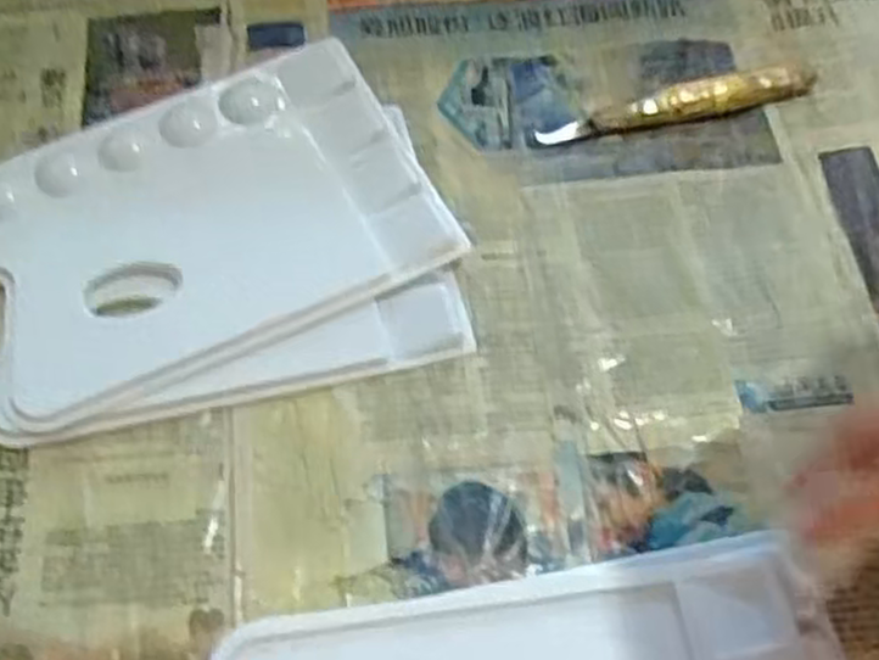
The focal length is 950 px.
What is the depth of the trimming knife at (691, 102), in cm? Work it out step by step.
Edge pixels: (533, 135), (815, 75)
Actual size across the view ≈ 15.6 cm
Size in the image = √((815 - 533)² + (135 - 75)²) = 288 px
Distance from the camera = focal length · actual size / size in the image = 950 · 15.6 / 288 = 51.5 cm
